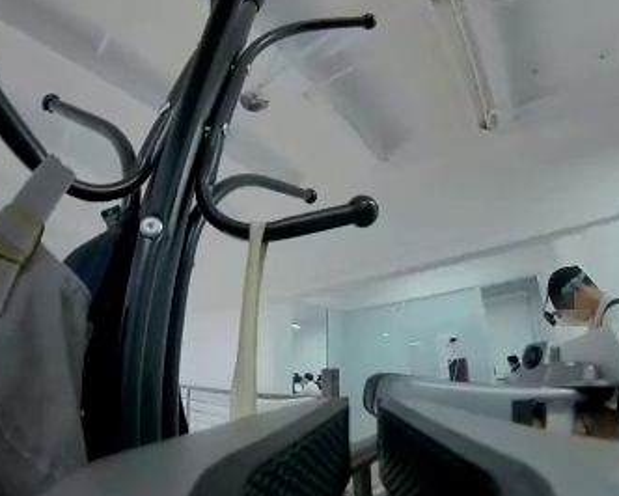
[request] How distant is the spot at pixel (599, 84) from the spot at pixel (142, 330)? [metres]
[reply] about 3.60 m
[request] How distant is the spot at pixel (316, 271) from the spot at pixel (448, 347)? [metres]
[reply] about 1.72 m
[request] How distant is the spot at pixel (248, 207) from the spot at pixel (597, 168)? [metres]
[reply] about 4.11 m
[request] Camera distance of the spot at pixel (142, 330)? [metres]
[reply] about 0.13 m
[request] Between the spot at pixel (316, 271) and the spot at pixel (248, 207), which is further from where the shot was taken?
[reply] the spot at pixel (248, 207)
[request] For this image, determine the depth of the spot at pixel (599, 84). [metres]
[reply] about 1.63 m
